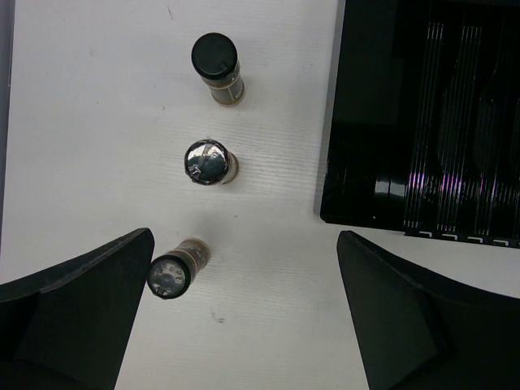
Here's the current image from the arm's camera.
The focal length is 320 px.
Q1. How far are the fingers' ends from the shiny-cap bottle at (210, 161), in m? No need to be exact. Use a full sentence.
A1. Measured from the fingertips, the shiny-cap bottle at (210, 161) is 0.14 m away.

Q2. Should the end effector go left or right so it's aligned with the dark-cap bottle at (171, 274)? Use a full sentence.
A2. For alignment with the dark-cap bottle at (171, 274), the direction of travel is left.

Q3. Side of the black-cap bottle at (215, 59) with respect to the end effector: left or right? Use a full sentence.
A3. To center on the black-cap bottle at (215, 59), the arm must translate left.

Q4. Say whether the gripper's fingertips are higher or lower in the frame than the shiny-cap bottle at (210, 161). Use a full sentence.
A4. In the frame, the gripper's fingertips appear lower than the shiny-cap bottle at (210, 161).

